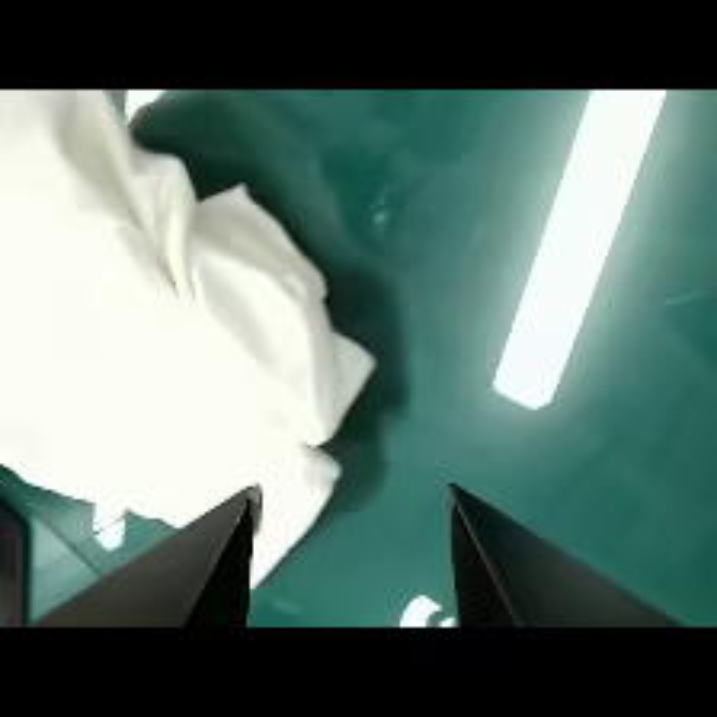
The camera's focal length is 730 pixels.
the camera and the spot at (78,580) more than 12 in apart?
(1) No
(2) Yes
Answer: (2)
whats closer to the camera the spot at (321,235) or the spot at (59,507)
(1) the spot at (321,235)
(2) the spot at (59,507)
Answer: (1)
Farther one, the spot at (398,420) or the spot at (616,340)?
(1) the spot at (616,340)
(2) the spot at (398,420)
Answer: (2)
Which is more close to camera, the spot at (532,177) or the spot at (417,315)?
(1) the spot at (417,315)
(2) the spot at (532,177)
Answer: (2)
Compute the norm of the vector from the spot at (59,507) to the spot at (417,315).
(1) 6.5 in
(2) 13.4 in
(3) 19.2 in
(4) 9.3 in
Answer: (2)
